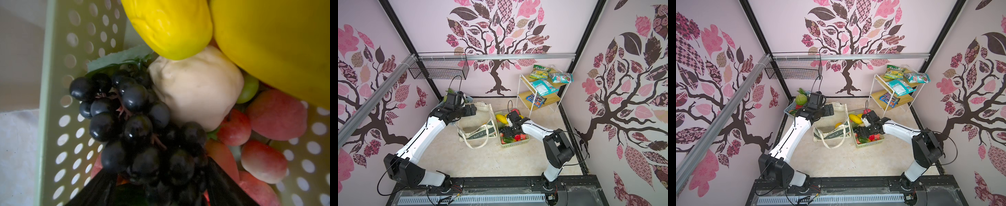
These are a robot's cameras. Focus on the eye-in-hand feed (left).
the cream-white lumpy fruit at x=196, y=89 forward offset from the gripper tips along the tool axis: 0.009 m.
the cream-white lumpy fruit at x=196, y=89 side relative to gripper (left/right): Right.
